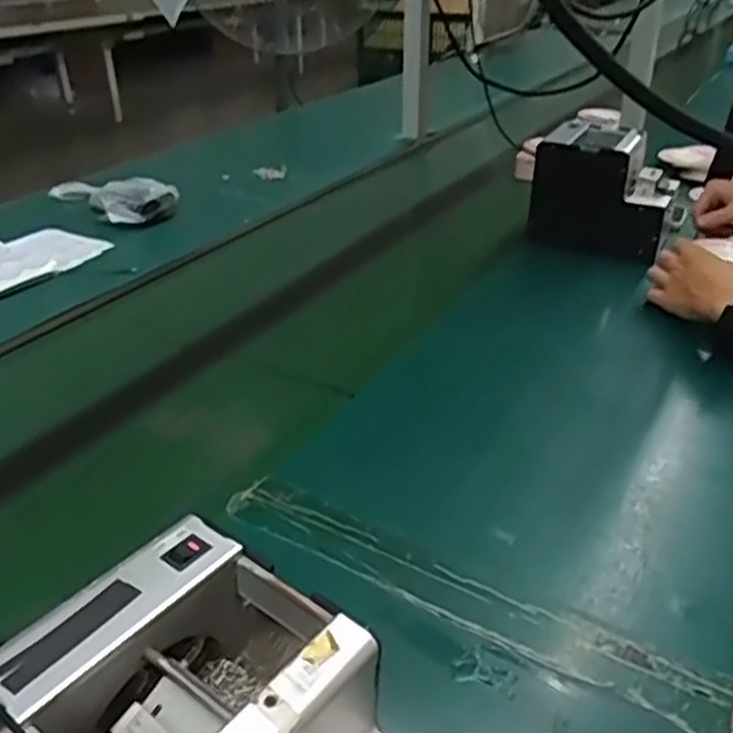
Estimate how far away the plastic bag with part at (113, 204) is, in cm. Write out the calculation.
Endpoints: (48, 196), (179, 196)
Physical size: about 20.6 cm
Size in the image = 179 - 48 = 131 px
Focal length: about 780 px
Depth = focal length * physical size / size in the image = 780 * 20.6 / 131 = 122.7 cm
